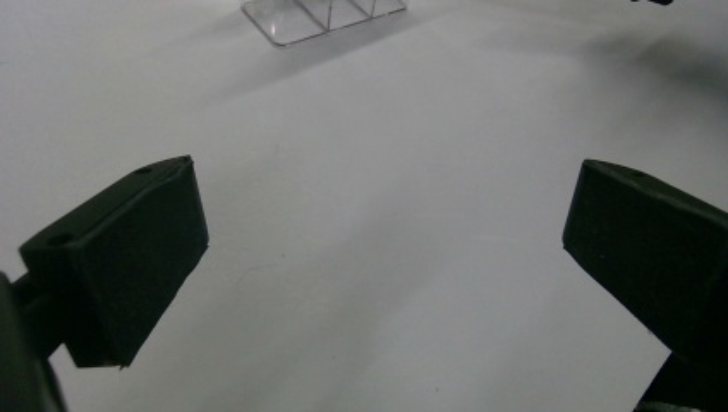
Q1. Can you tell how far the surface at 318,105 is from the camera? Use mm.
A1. 239 millimeters.

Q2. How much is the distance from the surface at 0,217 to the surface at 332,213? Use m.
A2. 0.15 meters.

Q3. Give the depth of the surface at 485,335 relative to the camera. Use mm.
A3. 176 millimeters.

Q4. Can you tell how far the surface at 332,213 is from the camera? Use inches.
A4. 8 inches.

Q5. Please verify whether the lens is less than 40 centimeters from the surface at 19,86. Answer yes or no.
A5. Yes.

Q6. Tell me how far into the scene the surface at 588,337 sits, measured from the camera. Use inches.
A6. 7 inches.

